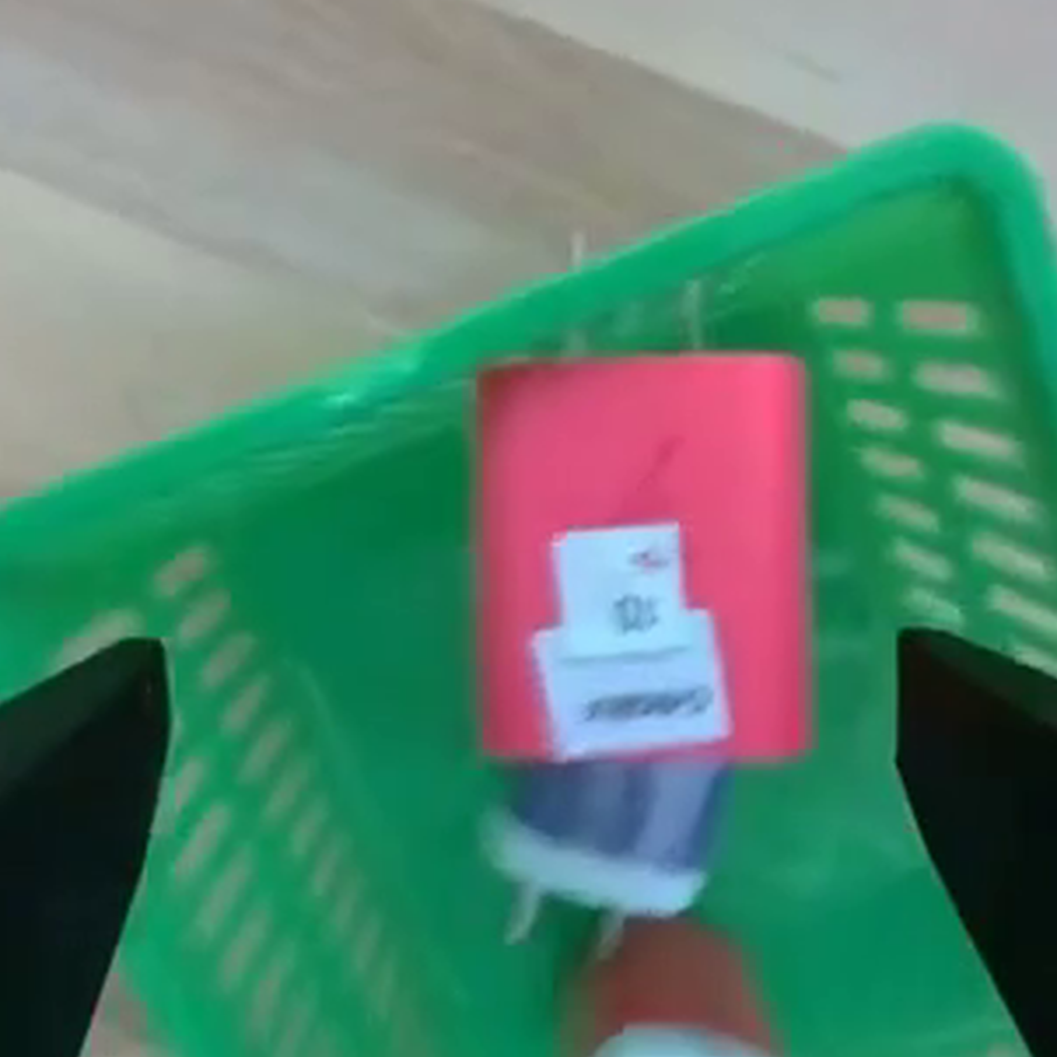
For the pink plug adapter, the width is 3.2 cm.
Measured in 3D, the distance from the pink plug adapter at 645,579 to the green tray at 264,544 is 7.8 cm.
